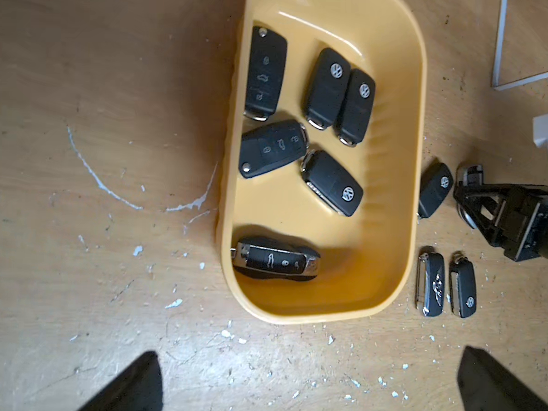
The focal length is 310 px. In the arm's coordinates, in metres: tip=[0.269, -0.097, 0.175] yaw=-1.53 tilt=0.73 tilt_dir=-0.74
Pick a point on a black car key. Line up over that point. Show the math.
Black car key: at (328, 179)
Spot straight below the gripper: (191, 263)
Offset right in the image ≈ 0.115 m
Offset up in the image ≈ 0.063 m
Image right, in the arm's axes = (cos(yaw), sin(yaw)) = (cos(-1.53), sin(-1.53)) = (0.041, -0.999)
Image up, in the arm's axes = (-sin(yaw), cos(yaw)) = (0.999, 0.041)
Move = offset right * image right + offset up * image up = 0.115 * (0.041, -0.999) + 0.063 * (0.999, 0.041) = (0.068, -0.112) m
Target = tip + move = (0.269, -0.097) + (0.068, -0.112) = (0.337, -0.209) m
Distance to move = sqrt(0.068^2 + (-0.112)^2) = 0.131 m
Lined up already (within 0.02 m)? 0.131 >= 0.02, so no
